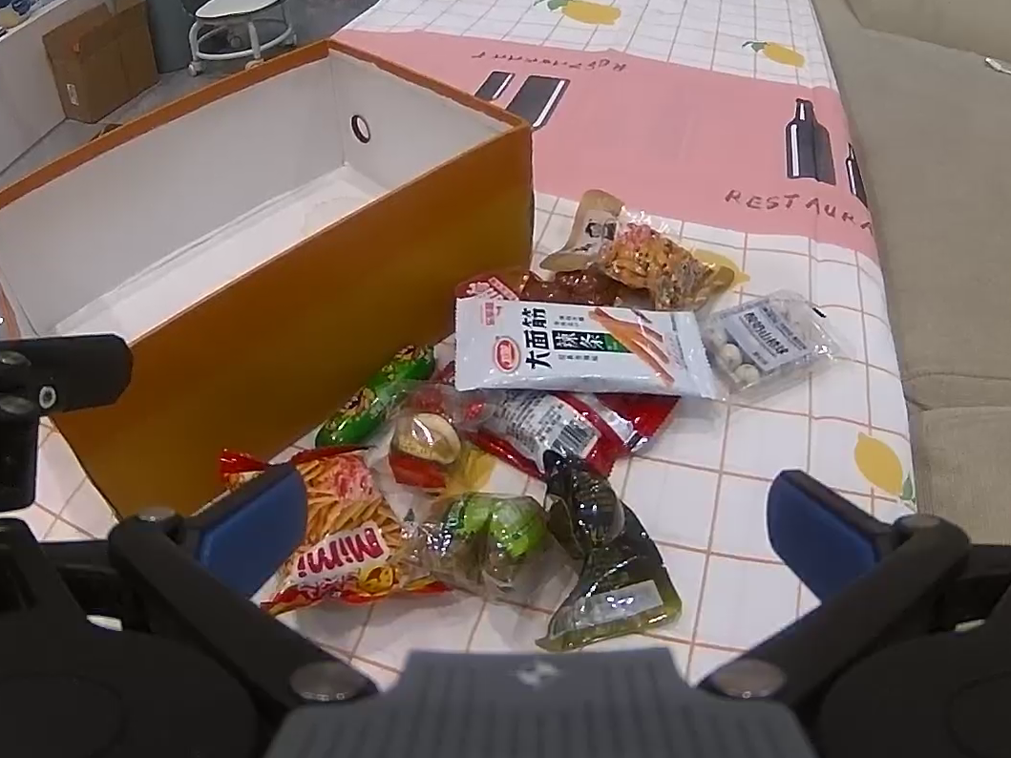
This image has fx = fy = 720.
Query: If I'm looking through this camera, how far away is the red Mimi stick bag in cm?
Result: 29.4 cm
Query: How much length does the white spicy-strip packet seen at (579,352) have in cm?
Result: 14.2 cm
Query: please estimate depth for the white spicy-strip packet seen at (579,352)
[cm]
Result: 38.1 cm
Query: Which is more close to camera, the dark green packet seen at (607,559) or the candy pouch?
Result: the dark green packet
